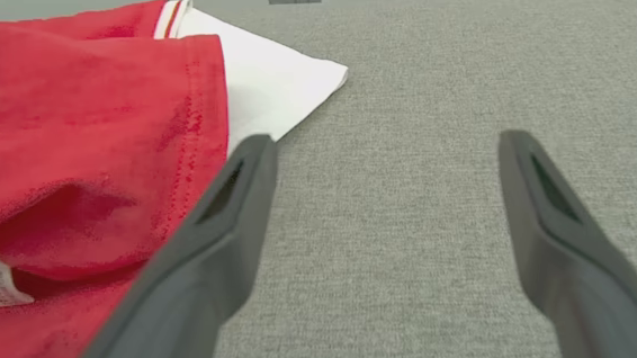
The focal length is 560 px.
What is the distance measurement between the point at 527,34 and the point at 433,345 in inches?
9.51

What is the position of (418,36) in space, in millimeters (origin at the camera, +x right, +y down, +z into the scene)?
(68, -97, 367)

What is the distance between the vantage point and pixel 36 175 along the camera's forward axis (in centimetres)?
20.5

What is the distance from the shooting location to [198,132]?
0.763 feet

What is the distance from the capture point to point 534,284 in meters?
0.087

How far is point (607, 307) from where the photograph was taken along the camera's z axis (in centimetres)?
7.1

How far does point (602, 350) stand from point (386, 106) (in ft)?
0.787

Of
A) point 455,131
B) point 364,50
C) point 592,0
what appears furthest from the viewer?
point 592,0

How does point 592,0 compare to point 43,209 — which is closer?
point 43,209

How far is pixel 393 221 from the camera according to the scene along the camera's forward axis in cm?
24.0

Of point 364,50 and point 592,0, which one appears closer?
point 364,50

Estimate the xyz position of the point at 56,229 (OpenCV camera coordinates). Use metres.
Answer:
(-0.095, 0.018, 0.215)

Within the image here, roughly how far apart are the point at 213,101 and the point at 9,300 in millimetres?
104

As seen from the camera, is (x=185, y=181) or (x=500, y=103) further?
(x=500, y=103)

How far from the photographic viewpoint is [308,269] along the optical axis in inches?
8.99

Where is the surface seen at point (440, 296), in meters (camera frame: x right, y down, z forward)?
(0.046, 0.044, 0.212)

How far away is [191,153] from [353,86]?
12.3 centimetres

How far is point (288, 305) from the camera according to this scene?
218 mm

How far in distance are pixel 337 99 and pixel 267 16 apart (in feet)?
0.501

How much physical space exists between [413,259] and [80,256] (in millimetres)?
125

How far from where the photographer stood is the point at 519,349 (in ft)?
0.636

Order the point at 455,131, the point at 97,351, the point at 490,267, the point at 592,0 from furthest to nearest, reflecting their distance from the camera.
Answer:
the point at 592,0
the point at 455,131
the point at 490,267
the point at 97,351

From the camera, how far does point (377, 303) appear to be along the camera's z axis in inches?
8.42
